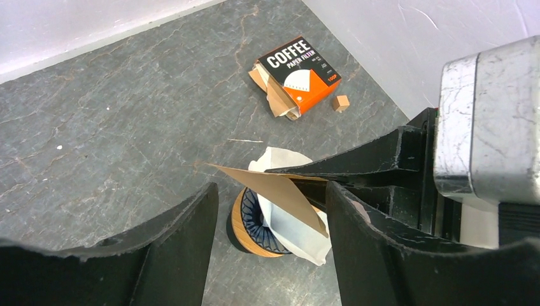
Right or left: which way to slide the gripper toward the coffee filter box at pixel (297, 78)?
right
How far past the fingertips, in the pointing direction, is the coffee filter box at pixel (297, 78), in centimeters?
38.9 cm
